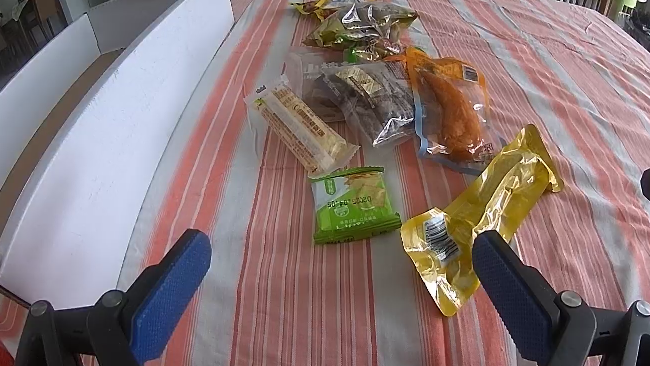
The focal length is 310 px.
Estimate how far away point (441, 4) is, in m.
0.52
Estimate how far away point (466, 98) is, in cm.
29.4
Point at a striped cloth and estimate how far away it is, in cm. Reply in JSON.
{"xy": [339, 331], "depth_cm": 16.0}
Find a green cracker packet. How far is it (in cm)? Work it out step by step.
Location: (350, 200)
Edge pixels: (316, 211), (388, 197)
Span in pixels = sqrt((388 - 316)^2 + (211 - 197)^2) = 73 px
Actual span: about 5.2 cm
Distance = focal length * actual span / span in pixels = 310 * 5.2 / 73 = 22.1 cm
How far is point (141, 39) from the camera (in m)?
0.23
